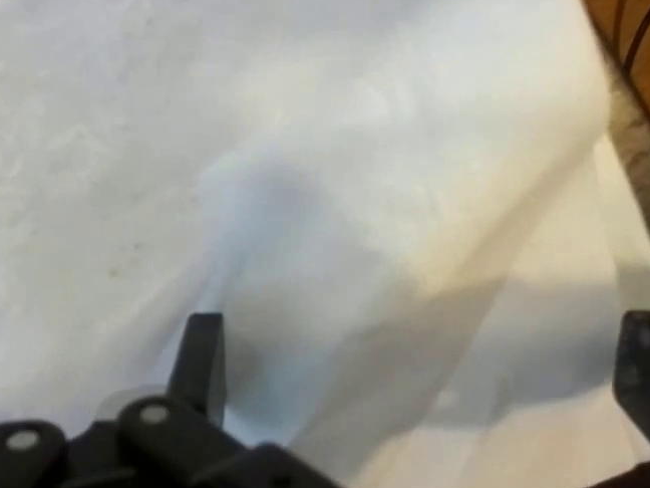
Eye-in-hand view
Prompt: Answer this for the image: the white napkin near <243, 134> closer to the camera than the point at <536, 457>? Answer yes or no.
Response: Yes

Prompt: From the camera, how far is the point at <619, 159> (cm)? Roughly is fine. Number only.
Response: 16

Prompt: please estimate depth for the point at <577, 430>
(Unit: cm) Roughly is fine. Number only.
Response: 18

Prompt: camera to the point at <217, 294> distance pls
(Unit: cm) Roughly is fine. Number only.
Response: 16

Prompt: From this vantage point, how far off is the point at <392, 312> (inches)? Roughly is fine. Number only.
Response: 6

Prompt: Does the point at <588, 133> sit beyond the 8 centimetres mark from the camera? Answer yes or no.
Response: Yes

